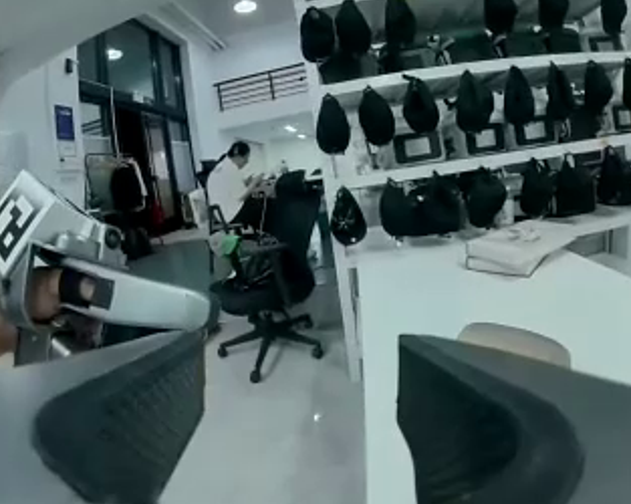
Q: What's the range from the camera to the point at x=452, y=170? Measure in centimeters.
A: 123.7
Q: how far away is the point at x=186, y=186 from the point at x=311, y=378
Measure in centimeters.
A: 534.7
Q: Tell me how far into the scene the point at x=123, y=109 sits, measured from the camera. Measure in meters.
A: 4.130
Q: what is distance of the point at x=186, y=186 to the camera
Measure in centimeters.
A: 585.3
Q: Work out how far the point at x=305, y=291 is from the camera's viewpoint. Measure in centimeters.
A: 177.3
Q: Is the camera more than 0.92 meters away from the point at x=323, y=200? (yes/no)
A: yes
